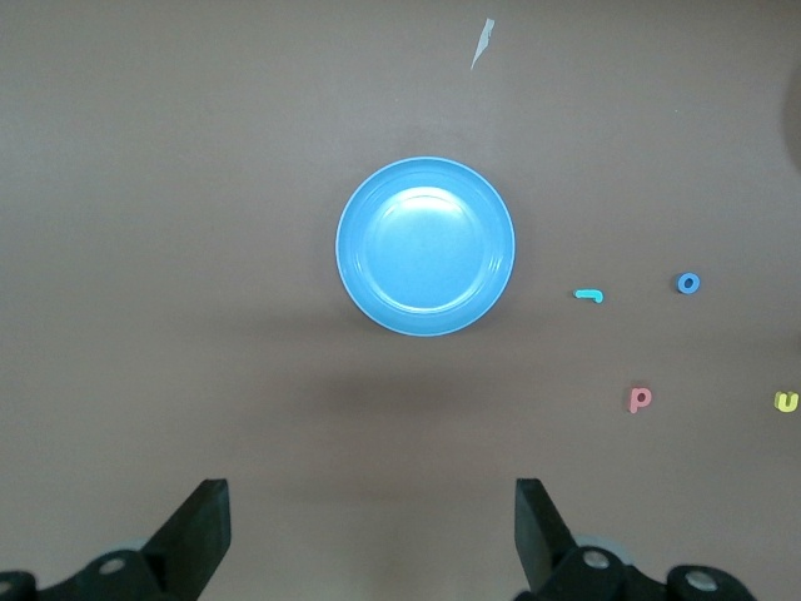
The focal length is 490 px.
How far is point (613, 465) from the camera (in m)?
0.608
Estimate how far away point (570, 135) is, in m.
0.539
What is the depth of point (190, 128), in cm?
53.3
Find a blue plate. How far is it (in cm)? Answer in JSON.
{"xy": [427, 232], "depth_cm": 54.6}
